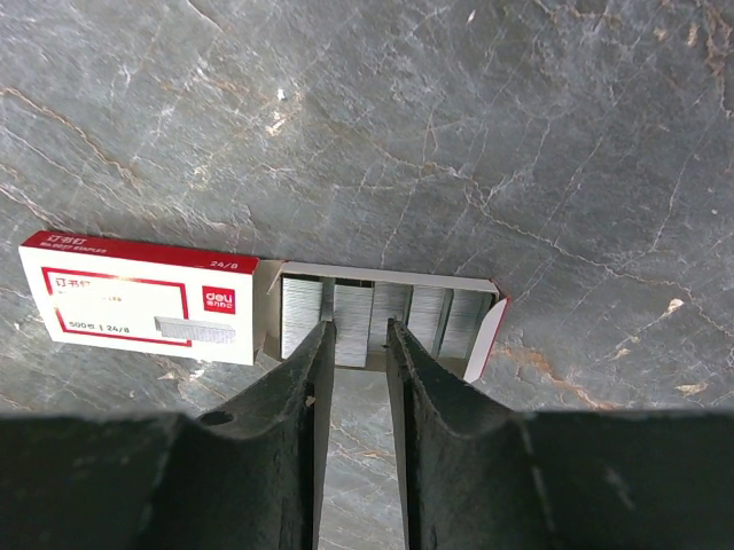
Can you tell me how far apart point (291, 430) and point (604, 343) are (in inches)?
5.17

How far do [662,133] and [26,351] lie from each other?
8.95 inches

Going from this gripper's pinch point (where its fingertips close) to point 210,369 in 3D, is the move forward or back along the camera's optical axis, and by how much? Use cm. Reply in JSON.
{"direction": "forward", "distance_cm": 2.6}

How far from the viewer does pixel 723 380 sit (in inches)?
6.73

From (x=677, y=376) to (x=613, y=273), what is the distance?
63 millimetres

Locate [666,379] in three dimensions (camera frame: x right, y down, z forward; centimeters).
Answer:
(11.7, 4.0, 17.1)

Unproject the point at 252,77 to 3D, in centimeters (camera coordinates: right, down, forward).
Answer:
(-2.8, -4.9, 11.1)

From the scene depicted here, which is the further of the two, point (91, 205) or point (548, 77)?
point (91, 205)

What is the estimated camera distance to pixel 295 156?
4.83 inches

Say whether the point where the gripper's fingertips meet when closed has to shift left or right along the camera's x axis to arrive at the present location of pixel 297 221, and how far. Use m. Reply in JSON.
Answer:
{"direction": "left", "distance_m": 0.018}

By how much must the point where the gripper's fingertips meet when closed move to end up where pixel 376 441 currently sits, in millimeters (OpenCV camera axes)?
(8, 57, 53)

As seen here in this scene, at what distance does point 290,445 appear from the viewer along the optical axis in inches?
2.93

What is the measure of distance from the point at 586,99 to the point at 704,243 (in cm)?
6.3

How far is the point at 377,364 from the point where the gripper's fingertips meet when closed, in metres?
0.027

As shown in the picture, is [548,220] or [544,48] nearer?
[544,48]

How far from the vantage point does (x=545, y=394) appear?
0.178 metres

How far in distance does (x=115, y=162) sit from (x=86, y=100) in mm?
17

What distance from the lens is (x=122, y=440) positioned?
3.3 cm

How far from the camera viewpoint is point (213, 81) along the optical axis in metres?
0.112

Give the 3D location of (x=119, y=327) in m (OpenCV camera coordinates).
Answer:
(-0.080, 0.017, 0.145)

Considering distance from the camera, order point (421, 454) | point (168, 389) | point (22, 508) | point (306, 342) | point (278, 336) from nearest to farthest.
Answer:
point (22, 508)
point (421, 454)
point (306, 342)
point (278, 336)
point (168, 389)

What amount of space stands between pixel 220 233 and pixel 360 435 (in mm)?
113

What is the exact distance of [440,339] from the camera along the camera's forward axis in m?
0.160

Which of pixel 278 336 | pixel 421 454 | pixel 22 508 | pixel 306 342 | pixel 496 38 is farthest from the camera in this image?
pixel 278 336

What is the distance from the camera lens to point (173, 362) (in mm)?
174

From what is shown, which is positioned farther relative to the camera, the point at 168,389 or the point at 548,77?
the point at 168,389

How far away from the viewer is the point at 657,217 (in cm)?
13.0
